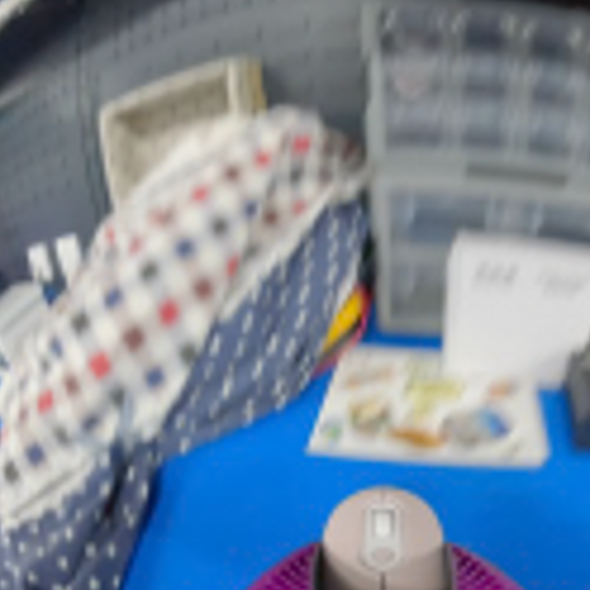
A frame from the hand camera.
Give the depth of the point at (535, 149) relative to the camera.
33.8 cm
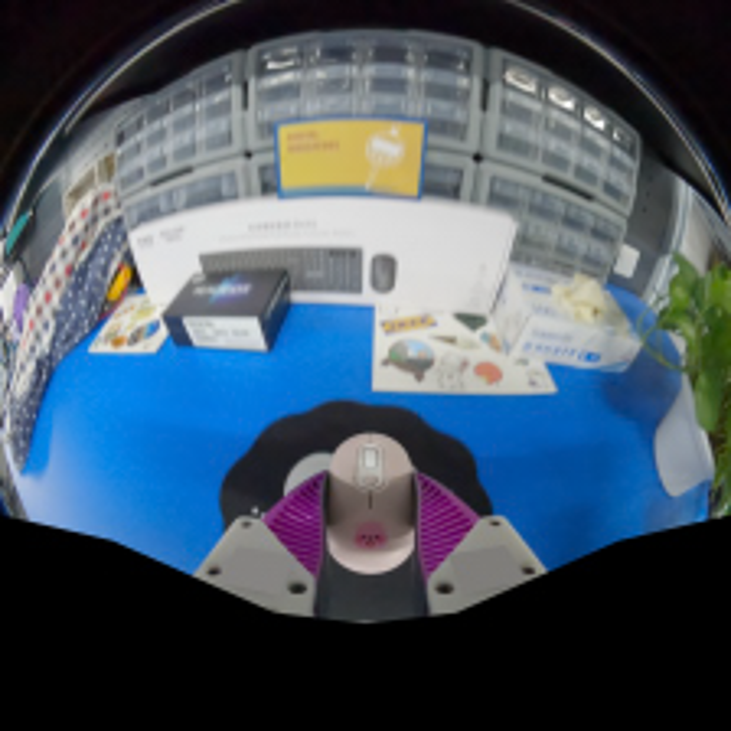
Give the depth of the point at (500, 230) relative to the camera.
27.1 cm
